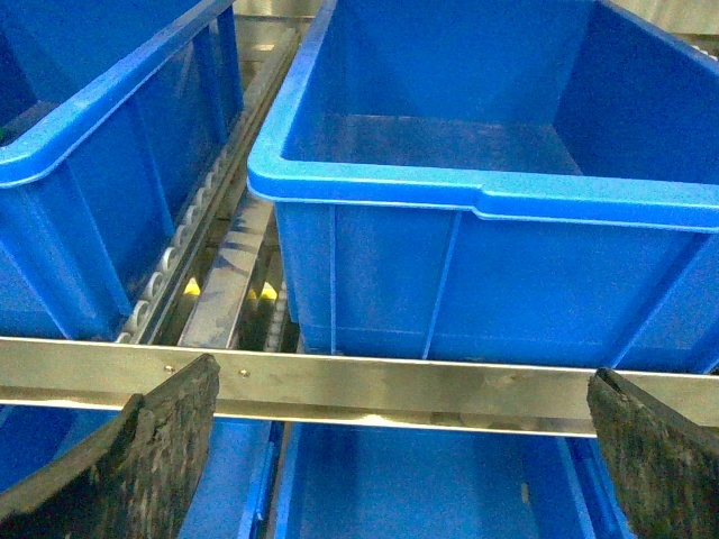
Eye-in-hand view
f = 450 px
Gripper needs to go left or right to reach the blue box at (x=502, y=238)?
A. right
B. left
A. right
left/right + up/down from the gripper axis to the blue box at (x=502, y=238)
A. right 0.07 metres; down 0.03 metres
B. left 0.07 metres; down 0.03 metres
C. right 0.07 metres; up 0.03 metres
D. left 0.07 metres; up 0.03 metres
A. right 0.07 metres; down 0.03 metres
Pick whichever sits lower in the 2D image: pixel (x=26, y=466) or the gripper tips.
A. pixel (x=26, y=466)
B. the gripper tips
A. pixel (x=26, y=466)
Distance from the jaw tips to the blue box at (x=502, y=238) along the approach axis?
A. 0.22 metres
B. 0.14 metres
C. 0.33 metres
B. 0.14 metres
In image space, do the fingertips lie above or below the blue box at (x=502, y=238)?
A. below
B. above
A. below
